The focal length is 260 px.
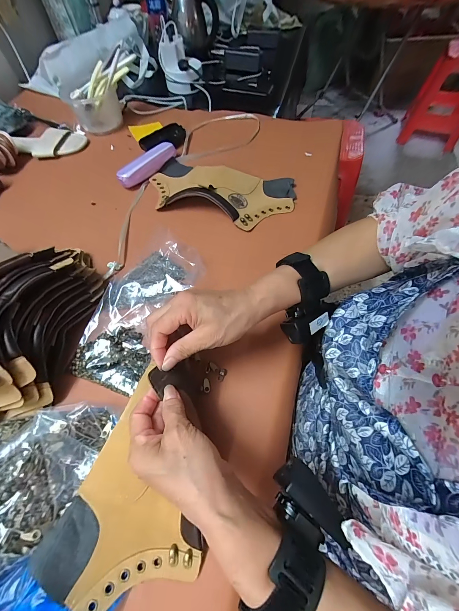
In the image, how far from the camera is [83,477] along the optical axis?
0.947ft

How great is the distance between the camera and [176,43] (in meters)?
0.657

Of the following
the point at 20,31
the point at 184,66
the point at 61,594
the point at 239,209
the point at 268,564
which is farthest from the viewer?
the point at 20,31

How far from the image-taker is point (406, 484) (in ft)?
0.561

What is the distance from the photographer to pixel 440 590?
137mm

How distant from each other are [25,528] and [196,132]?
2.455 ft

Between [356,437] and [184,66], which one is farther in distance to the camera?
[184,66]

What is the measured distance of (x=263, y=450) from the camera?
30.9 cm

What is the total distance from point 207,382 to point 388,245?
0.879ft

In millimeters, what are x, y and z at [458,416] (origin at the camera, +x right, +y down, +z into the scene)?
(147, 72, 164)

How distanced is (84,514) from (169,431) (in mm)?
165

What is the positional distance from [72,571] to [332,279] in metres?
0.397

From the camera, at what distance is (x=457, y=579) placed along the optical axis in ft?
0.451

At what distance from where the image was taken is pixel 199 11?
0.721 meters

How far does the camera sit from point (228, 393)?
0.339 metres

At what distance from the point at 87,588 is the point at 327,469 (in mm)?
267

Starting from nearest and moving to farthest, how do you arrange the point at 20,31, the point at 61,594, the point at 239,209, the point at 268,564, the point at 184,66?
the point at 268,564, the point at 61,594, the point at 239,209, the point at 184,66, the point at 20,31

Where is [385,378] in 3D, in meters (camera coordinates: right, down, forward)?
(0.141, 0.066, 0.231)

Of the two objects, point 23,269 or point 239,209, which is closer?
point 23,269

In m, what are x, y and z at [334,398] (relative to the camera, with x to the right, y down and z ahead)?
(0.105, 0.093, 0.254)

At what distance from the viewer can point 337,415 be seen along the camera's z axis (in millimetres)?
245

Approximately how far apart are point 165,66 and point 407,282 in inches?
32.41

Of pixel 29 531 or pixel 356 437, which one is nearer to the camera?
pixel 356 437
